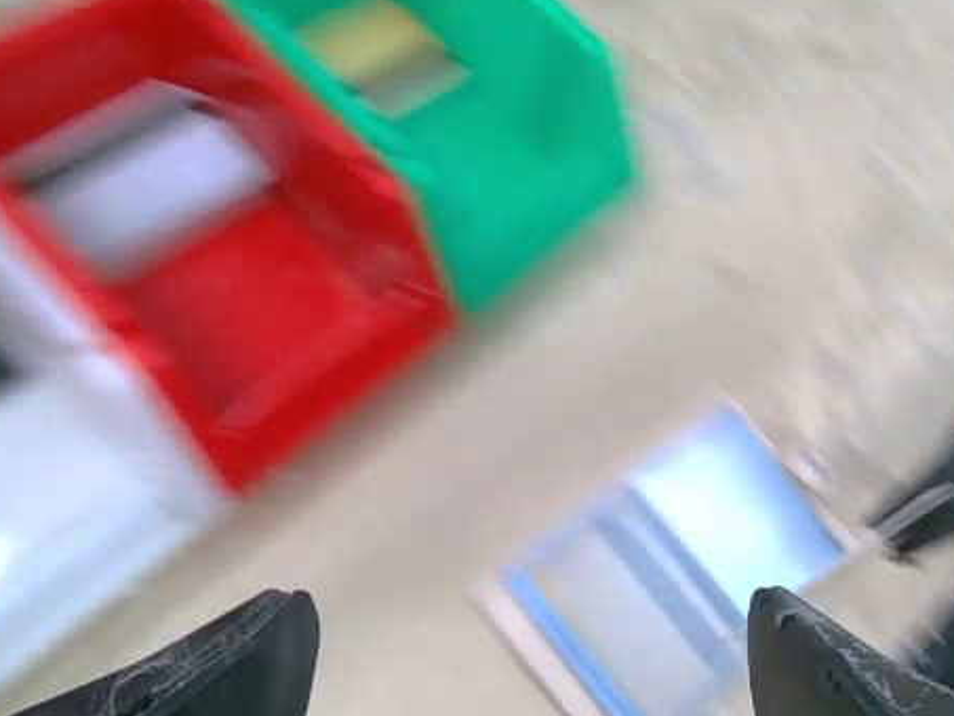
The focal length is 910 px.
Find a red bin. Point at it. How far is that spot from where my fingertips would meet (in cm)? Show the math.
Where the fingertips would meet: pixel (528, 609), depth: about 14.8 cm
Red bin: pixel (281, 304), depth: about 39.7 cm
Ahead = object depth - fingertip depth = 39.7 - 14.8 = 24.9 cm
Right of the fingertips: about -12.2 cm
Down from the fingertips: about -9.1 cm
Distance = sqrt(ahead^2 + right^2 + down^2) = sqrt(24.9^2 + (-12.2)^2 + (-9.1)^2) = 29.2 cm
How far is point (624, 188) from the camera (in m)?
0.427
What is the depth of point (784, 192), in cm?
49.7
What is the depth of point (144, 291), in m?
0.381
